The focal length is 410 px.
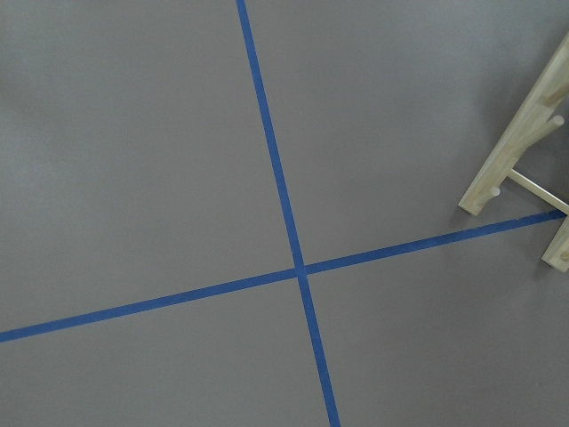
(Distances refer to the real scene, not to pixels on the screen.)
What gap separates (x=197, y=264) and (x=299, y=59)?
0.838 ft

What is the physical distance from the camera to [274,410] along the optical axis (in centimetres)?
41.2

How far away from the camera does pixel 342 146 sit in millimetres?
452

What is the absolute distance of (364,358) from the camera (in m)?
0.418

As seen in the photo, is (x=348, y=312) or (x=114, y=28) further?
(x=114, y=28)

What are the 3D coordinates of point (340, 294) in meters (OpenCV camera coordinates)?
(0.059, 0.082, 0.428)

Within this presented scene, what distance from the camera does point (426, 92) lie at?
45.9 cm

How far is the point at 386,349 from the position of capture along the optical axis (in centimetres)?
41.9

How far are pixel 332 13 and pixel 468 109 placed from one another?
189 millimetres

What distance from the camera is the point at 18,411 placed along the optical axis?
417 mm

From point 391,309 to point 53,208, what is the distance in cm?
37.6

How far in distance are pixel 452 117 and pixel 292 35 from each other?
20.3 centimetres

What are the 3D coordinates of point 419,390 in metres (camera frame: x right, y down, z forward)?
(0.135, 0.175, 0.412)

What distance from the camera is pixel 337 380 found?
0.415 meters

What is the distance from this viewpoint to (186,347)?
1.387 feet

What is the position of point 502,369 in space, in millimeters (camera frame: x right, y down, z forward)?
(219, 155, 413)

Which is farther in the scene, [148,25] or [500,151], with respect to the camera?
[148,25]

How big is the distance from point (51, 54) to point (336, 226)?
382mm

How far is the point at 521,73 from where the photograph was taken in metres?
0.460

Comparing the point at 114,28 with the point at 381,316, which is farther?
the point at 114,28

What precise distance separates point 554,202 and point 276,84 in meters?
0.319
